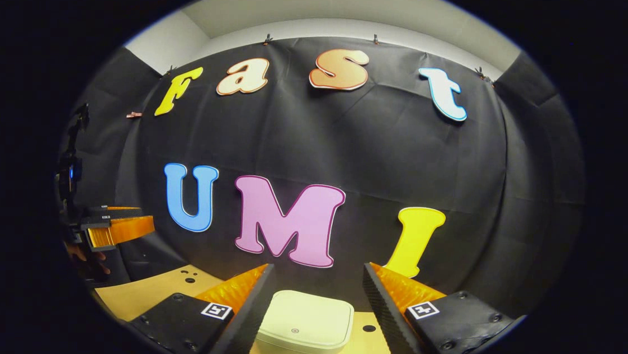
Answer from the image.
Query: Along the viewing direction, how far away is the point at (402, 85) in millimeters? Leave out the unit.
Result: 486
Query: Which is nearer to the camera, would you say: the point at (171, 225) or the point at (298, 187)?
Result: point at (298, 187)
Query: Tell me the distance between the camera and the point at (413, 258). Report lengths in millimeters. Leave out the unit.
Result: 436
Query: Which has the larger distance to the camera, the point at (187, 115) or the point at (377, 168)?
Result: point at (187, 115)
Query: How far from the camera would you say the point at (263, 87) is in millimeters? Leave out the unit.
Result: 563
